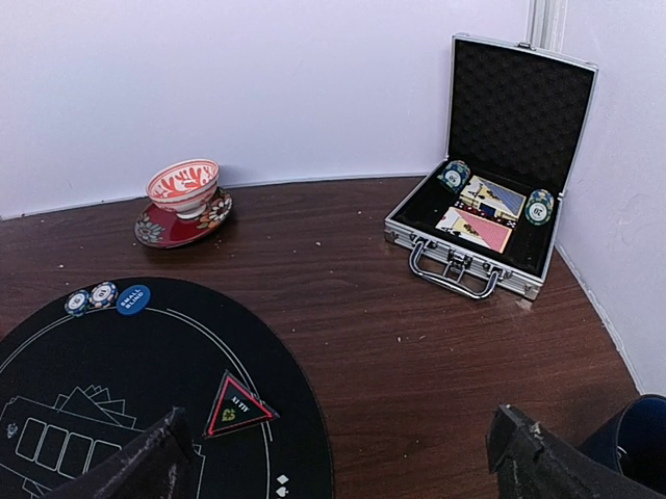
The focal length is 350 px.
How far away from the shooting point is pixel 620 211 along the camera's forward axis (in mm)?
354

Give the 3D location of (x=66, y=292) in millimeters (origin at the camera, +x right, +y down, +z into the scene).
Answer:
(-387, 65, 396)

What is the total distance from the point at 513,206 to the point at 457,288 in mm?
179

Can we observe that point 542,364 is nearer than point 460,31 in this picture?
Yes

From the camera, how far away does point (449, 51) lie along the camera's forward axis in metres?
0.475

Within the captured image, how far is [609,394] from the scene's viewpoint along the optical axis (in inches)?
10.20

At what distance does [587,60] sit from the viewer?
359 millimetres

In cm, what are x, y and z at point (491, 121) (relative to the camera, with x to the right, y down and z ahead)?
(22.9, -18.7, 46.9)

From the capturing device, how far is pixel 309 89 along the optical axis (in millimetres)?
511

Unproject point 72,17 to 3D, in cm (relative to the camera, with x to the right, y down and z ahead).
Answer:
(-43.4, -37.5, 37.5)

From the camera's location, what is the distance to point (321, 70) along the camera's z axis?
491 millimetres

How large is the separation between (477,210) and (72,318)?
560 mm

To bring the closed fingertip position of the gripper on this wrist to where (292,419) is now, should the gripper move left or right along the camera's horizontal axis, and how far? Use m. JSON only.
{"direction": "left", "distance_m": 0.040}

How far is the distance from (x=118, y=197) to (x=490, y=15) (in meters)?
0.743

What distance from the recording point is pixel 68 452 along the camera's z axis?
0.229 meters

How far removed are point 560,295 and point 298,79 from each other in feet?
1.556

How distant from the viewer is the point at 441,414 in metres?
0.274

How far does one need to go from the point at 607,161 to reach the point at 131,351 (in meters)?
0.626

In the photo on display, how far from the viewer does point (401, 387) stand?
0.298m

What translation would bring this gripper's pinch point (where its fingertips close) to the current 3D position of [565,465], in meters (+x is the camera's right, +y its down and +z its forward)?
(0.048, -0.007, -0.036)

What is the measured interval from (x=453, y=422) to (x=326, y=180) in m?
0.423

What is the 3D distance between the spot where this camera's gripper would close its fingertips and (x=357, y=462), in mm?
195

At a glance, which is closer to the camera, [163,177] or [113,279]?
[113,279]

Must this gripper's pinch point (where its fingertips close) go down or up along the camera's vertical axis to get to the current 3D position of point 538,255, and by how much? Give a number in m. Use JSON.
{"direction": "up", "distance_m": 0.044}

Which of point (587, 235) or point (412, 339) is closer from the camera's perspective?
point (412, 339)
